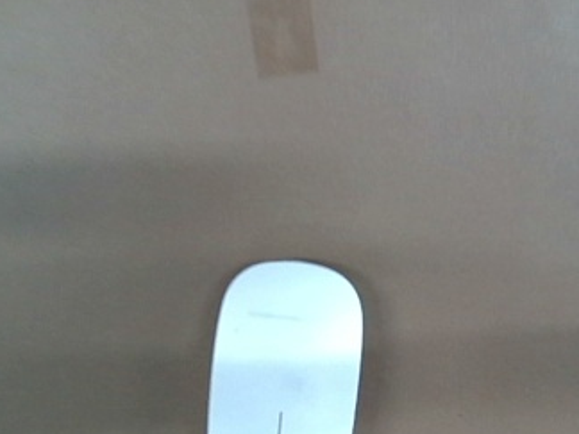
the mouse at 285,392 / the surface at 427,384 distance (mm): 60
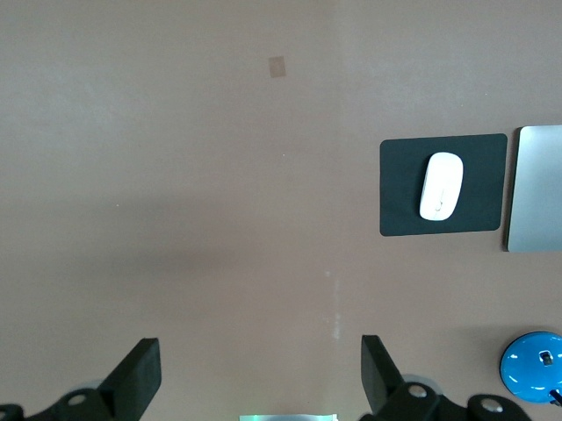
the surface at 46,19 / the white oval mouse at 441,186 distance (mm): 651
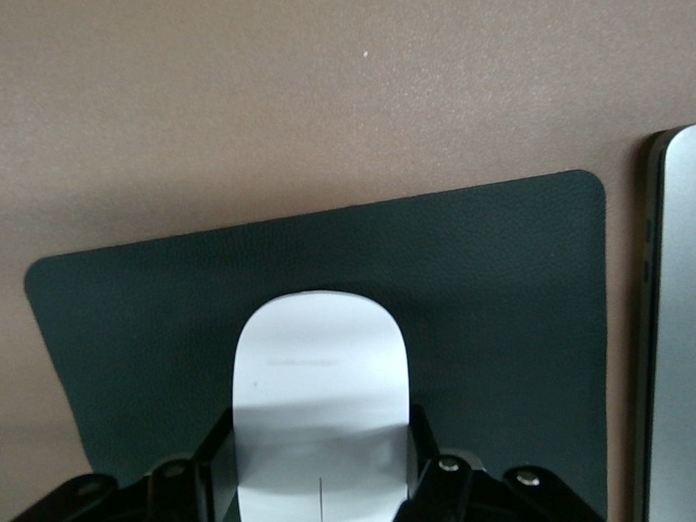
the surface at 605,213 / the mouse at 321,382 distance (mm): 116
